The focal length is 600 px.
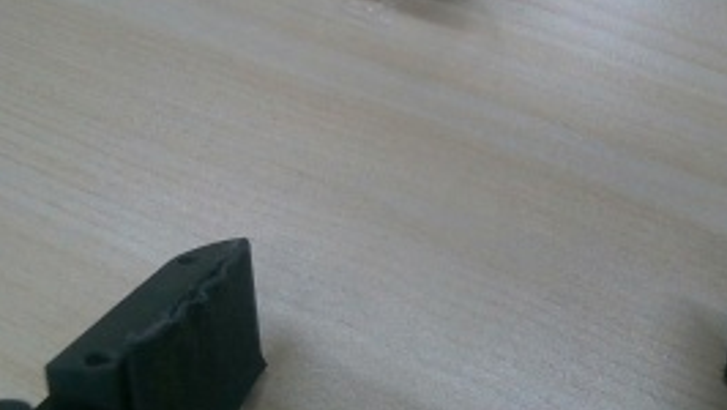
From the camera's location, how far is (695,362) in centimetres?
9.8

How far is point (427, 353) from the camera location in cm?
10.5

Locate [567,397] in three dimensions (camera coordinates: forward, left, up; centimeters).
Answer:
(9.8, -3.5, -3.3)

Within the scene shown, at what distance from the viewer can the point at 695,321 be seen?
4.00 inches

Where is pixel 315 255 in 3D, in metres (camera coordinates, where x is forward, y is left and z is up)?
(0.117, 0.009, -0.010)

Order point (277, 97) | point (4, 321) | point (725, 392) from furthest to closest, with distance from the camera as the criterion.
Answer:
point (277, 97) → point (4, 321) → point (725, 392)

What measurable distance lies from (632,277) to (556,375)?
0.025m

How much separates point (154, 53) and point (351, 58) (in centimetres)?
4.7

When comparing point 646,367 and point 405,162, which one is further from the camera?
point 405,162

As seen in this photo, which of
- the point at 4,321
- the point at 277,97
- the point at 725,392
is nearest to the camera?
the point at 725,392

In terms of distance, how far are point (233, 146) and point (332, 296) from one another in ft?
0.137

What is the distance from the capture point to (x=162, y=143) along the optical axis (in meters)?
0.135

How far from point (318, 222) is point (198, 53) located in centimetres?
5.6

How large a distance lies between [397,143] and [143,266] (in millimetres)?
56

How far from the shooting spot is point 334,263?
0.116m

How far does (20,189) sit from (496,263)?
0.325 feet

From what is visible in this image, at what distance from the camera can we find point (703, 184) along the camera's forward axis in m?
0.115

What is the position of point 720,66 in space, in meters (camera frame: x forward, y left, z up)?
(0.129, -0.083, 0.032)

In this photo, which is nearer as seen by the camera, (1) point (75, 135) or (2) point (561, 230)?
(2) point (561, 230)

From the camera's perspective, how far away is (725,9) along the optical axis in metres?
0.138

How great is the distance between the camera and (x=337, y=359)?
4.18 inches

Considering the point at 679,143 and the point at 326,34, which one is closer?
the point at 679,143

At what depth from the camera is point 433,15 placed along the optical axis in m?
0.146
